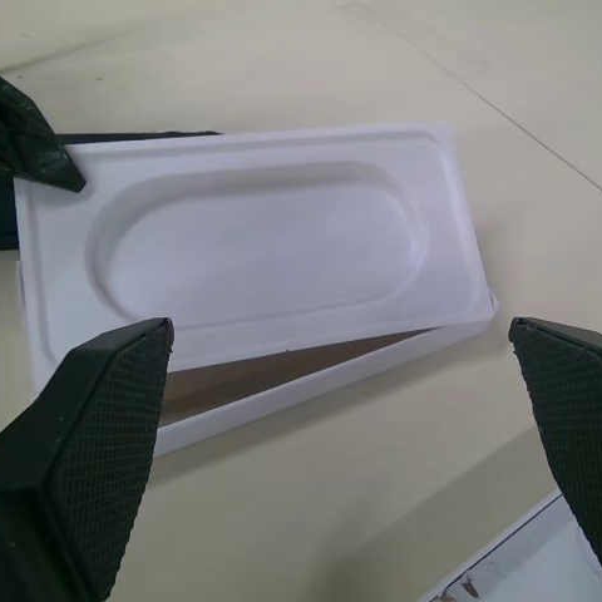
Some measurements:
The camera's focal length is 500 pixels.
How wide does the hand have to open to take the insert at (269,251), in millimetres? About 78 mm, judging by the image.
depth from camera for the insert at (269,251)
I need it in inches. Roughly 7.1 in from the viewpoint.
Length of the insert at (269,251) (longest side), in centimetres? 16.4 cm or so.
